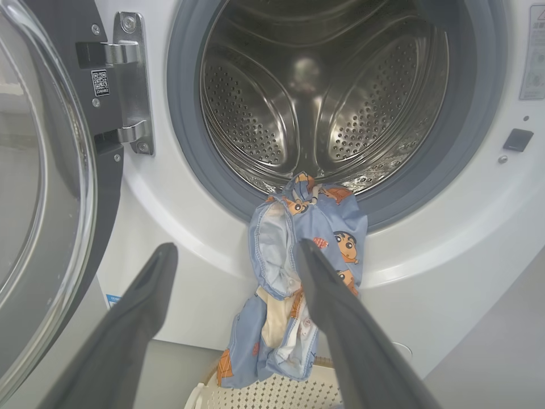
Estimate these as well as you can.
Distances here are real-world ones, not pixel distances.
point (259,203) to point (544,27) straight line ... 12.3 inches
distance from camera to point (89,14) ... 8.4 inches
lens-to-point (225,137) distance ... 27.0 inches
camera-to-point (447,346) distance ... 16.0 inches
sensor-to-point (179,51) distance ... 10.8 inches
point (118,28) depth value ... 10.3 inches
